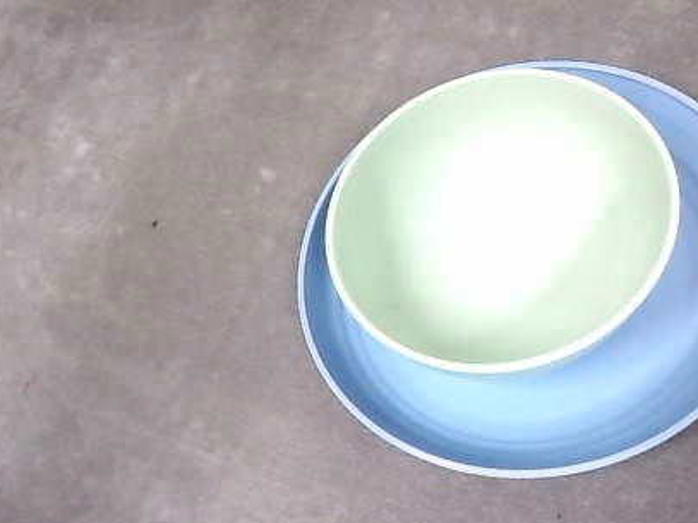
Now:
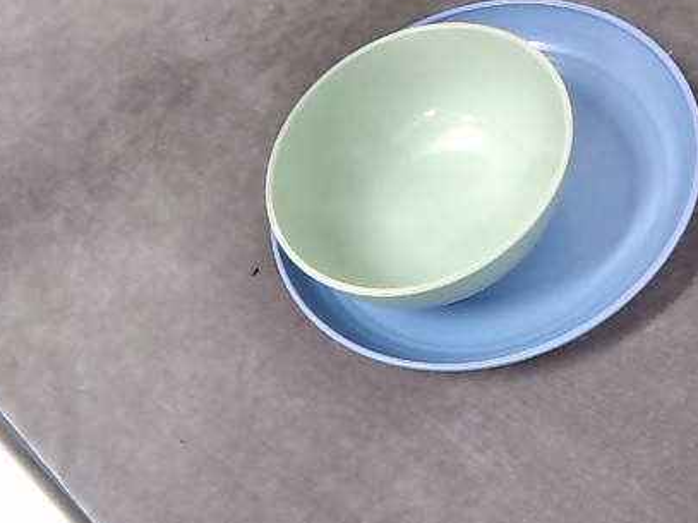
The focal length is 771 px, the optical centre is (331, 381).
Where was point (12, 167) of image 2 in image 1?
out of view
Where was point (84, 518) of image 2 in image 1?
out of view
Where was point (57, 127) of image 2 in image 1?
out of view
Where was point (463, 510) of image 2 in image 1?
[205, 508]
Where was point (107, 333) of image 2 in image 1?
out of view
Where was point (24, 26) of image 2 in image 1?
out of view
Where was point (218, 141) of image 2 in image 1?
out of view
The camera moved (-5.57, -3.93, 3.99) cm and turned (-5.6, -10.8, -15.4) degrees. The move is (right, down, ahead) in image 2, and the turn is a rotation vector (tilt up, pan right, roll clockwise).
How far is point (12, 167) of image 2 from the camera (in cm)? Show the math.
In image 1: out of view, so can't triangulate
Estimated depth: about 51.6 cm
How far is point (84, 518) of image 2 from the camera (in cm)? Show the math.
In image 1: out of view, so can't triangulate
Estimated depth: about 40.1 cm
